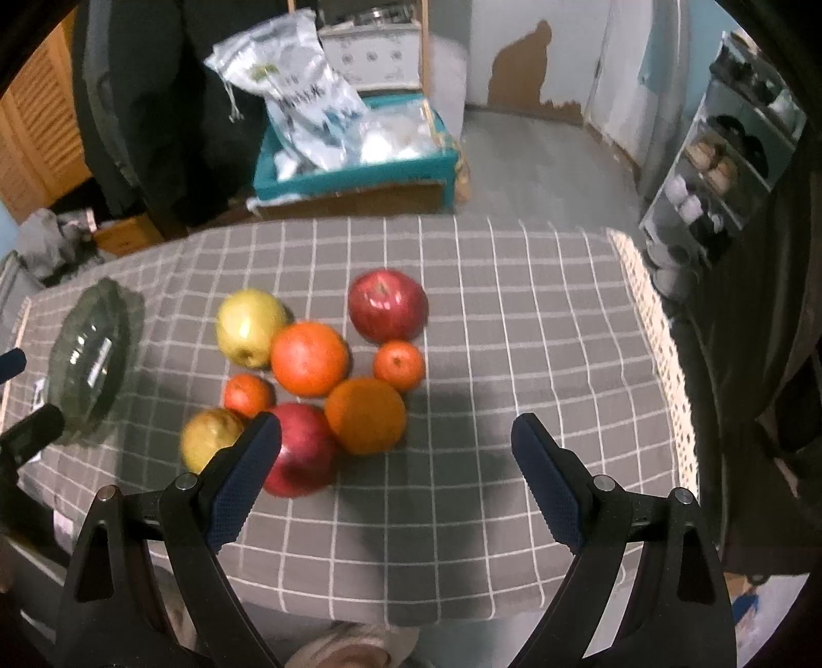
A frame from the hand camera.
will need to grip the large red apple at pixel (386,302), how wide is it
Answer in a sentence. I'd put it at 2.7 inches.
From where this photo was taken, how far away is the large red apple at pixel (386,302)? Answer in a sentence. It's roughly 10.3 inches from the lens.
